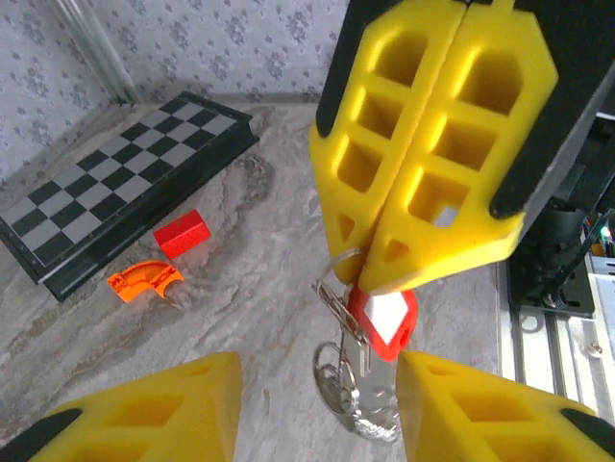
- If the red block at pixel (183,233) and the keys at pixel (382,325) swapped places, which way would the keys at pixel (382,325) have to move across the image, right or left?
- left
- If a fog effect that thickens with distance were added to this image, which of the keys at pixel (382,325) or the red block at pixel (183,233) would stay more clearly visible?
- the keys
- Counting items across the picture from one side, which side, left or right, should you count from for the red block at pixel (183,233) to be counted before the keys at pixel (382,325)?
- left
